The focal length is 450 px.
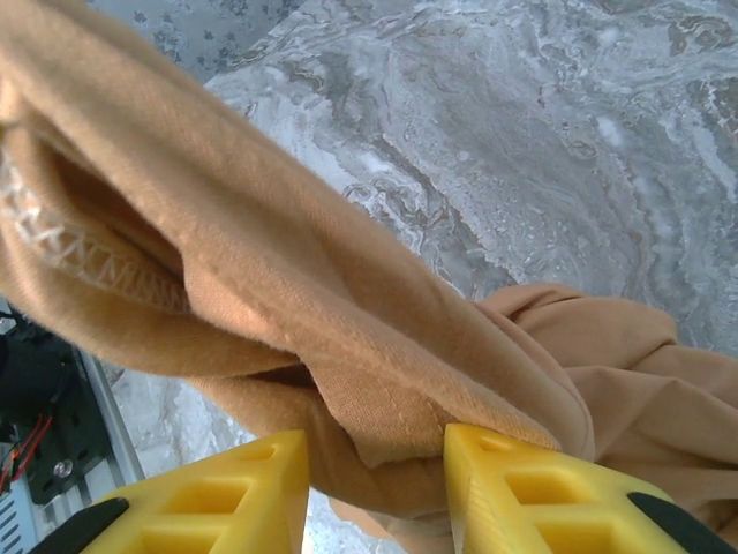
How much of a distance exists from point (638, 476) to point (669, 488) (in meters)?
0.014

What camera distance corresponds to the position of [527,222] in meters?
0.338

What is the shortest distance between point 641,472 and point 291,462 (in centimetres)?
20.4

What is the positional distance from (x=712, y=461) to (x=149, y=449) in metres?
0.364

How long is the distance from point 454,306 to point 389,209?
30.3cm

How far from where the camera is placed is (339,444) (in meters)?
0.094

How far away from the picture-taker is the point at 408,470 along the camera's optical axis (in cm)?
9.7

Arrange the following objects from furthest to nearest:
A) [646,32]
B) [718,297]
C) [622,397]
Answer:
[646,32] → [718,297] → [622,397]

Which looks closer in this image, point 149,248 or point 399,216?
point 149,248

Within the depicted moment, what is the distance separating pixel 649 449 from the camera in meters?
0.212

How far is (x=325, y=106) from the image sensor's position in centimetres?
47.4

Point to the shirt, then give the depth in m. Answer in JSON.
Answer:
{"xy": [288, 264], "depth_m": 0.070}

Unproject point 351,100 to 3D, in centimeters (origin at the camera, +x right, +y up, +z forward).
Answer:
(-2.0, 18.3, 46.5)

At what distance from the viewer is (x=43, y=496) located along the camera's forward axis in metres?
0.357

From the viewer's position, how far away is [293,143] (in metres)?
0.463

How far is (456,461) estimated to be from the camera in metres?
0.081

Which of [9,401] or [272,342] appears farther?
[9,401]

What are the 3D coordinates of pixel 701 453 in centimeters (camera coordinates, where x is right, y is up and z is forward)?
(14.7, -7.8, 19.9)
